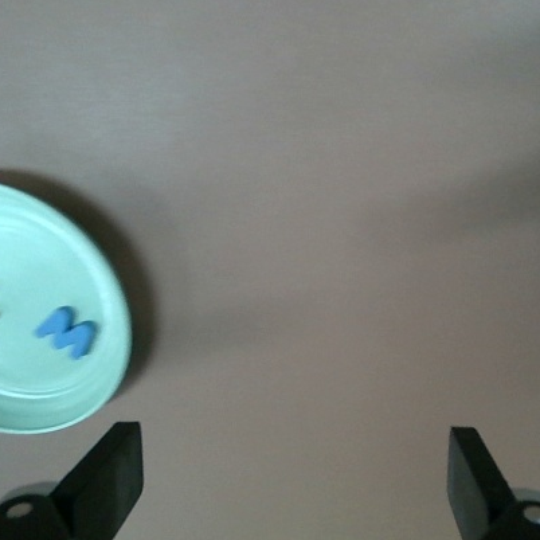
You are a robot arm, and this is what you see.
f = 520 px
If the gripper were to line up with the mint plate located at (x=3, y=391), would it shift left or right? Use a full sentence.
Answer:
With the gripper as reference, the mint plate located at (x=3, y=391) sits to the left.
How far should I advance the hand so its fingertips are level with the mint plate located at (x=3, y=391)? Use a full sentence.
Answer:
In the gripper's forward direction, the gap from the tips to the mint plate located at (x=3, y=391) measures 23.7 cm.
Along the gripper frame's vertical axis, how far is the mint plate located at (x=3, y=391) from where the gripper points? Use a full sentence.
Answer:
For the arm to point straight at the mint plate located at (x=3, y=391), its up/down shift in the gripper frame is 6.6 cm down.
